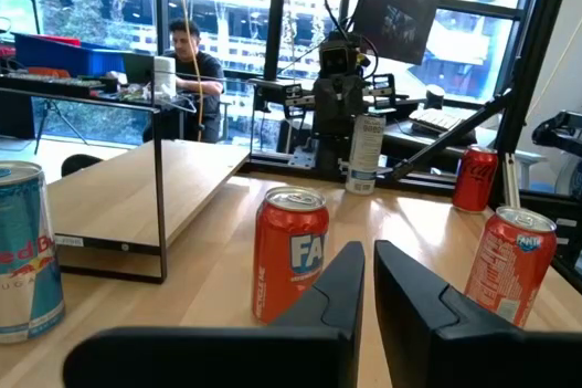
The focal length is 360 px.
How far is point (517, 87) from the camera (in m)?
0.691
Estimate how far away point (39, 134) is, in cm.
293.2
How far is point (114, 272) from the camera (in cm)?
36.9
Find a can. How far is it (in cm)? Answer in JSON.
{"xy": [18, 278], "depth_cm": 26.0}
